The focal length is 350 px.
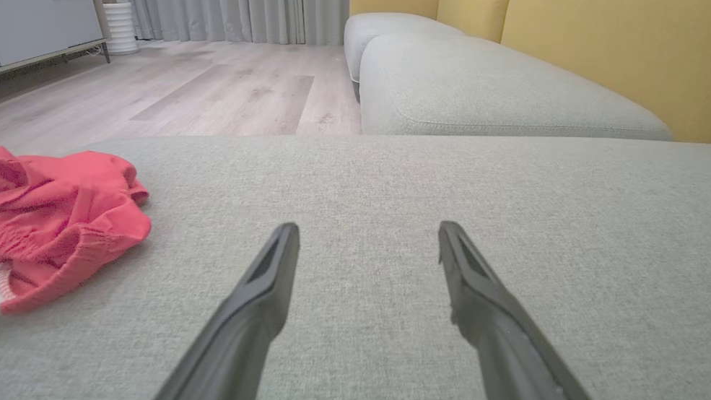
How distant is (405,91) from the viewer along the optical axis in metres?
0.722

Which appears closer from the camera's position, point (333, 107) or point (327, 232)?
point (327, 232)

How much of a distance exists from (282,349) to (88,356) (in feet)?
0.307

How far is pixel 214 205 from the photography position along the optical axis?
27.5 centimetres

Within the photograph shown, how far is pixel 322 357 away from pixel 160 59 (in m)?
3.071

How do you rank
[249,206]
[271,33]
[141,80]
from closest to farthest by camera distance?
[249,206], [141,80], [271,33]

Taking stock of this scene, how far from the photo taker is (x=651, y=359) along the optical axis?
0.166 meters

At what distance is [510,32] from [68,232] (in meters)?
1.637

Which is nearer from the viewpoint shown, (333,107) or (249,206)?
(249,206)

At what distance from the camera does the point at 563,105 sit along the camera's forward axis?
63.8 centimetres

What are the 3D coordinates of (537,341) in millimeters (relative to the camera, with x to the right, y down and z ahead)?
(35, 27, 66)

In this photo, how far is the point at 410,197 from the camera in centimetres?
28.2

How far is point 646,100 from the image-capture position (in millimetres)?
745

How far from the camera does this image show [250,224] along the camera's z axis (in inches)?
9.99

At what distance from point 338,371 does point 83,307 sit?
14.5 cm

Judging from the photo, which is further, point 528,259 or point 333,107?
point 333,107

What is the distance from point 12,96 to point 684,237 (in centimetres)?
261.4

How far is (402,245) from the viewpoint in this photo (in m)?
0.233

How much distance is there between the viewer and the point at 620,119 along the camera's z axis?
2.043 ft

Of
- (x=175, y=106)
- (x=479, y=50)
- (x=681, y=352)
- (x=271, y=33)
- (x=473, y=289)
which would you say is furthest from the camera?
(x=271, y=33)

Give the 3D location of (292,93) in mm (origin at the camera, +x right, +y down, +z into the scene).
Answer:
(-341, -580, 1939)

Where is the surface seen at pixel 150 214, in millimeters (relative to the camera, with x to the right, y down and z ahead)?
(-153, 11, 265)

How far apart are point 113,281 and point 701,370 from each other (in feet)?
1.048
